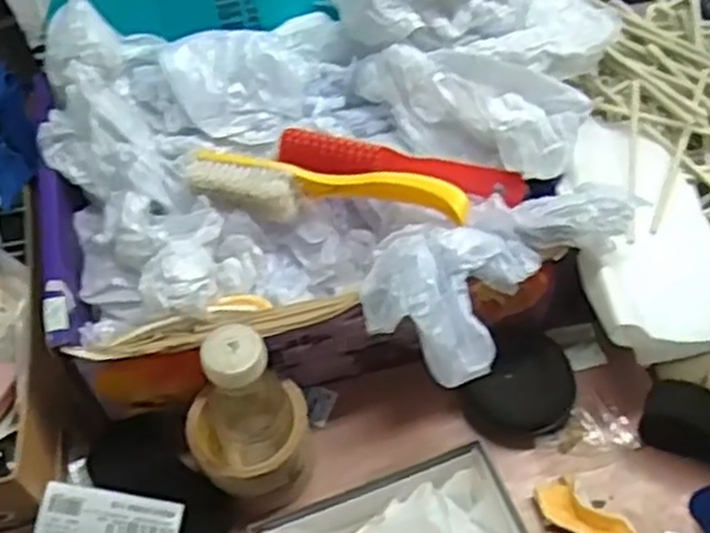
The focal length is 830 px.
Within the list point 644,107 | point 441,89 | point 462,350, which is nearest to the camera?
point 462,350

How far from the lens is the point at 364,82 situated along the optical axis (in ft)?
2.27

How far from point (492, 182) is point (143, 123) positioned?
0.961 feet

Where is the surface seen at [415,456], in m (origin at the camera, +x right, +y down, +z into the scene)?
(0.050, 0.157, 0.687)

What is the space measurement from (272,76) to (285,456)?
30.0 cm

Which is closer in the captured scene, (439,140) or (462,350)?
(462,350)

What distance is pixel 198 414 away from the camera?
61.3 cm

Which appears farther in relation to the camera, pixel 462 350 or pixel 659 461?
pixel 659 461

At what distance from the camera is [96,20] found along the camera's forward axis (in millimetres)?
647

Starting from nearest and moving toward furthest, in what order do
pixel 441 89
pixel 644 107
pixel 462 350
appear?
1. pixel 462 350
2. pixel 441 89
3. pixel 644 107

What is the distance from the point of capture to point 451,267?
0.57m

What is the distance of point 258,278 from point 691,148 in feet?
1.32

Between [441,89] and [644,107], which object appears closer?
[441,89]

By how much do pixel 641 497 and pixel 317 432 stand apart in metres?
0.26

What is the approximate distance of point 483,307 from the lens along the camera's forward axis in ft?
2.23

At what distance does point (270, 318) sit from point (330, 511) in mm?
142

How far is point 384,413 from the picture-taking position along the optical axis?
27.67 inches

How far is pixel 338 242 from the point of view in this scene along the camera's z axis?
2.160ft

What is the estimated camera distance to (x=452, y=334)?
0.55 meters

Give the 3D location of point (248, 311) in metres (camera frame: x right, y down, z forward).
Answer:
(-0.077, 0.032, 0.600)

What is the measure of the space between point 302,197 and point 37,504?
297 millimetres

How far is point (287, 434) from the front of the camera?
61.7 centimetres

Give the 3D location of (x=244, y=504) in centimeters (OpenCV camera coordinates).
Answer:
(-8.6, 18.7, 65.1)
